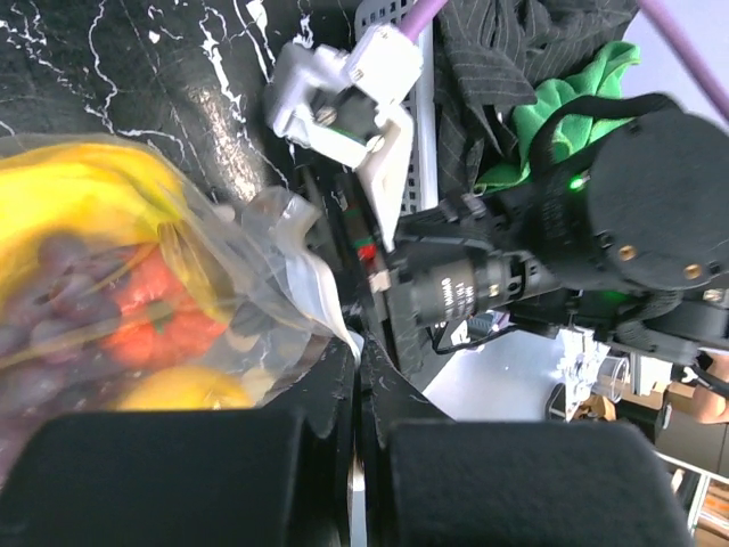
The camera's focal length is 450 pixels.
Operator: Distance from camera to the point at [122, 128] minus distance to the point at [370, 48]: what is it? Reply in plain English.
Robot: About 13 cm.
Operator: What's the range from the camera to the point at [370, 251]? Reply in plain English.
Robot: 18 cm from the camera.
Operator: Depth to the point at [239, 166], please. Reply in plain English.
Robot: Approximately 32 cm.
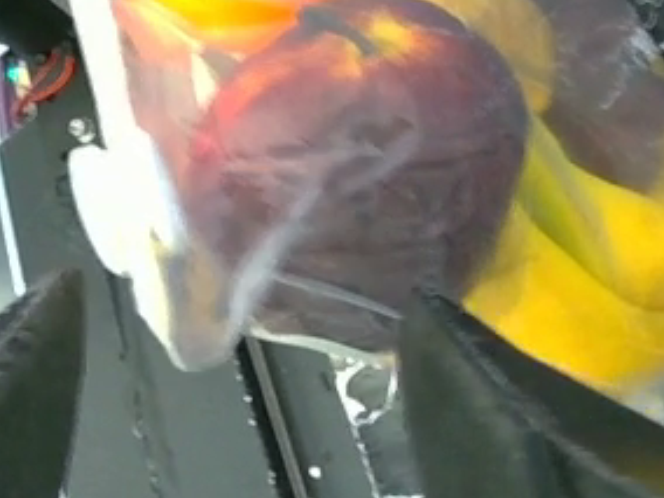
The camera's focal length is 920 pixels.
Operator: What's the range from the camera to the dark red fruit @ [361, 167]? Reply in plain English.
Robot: 16 cm from the camera.
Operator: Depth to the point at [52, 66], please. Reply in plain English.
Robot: Approximately 50 cm.
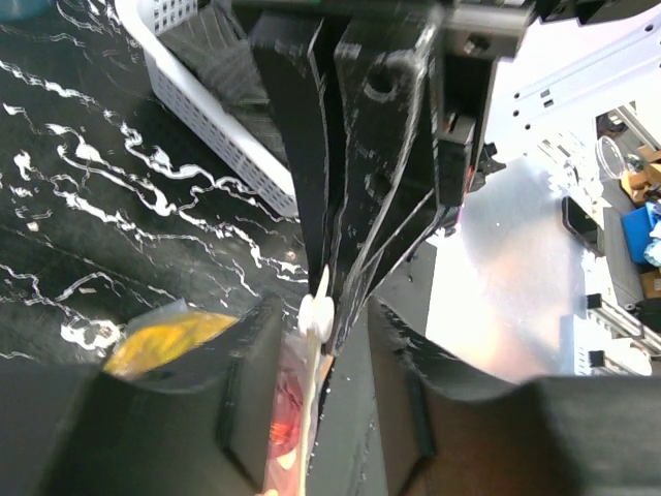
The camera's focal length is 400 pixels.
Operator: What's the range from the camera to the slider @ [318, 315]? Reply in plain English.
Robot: 14 cm from the camera.
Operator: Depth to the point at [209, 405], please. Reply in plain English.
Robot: Approximately 6 cm.
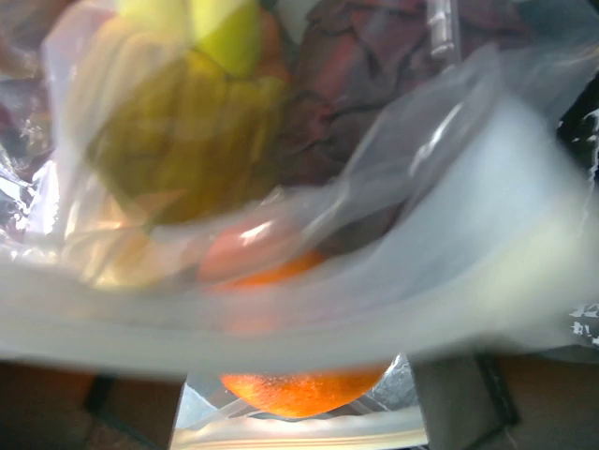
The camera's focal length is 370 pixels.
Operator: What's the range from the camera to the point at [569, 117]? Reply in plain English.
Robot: 10 cm from the camera.
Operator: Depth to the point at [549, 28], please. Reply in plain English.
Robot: Approximately 9 cm.
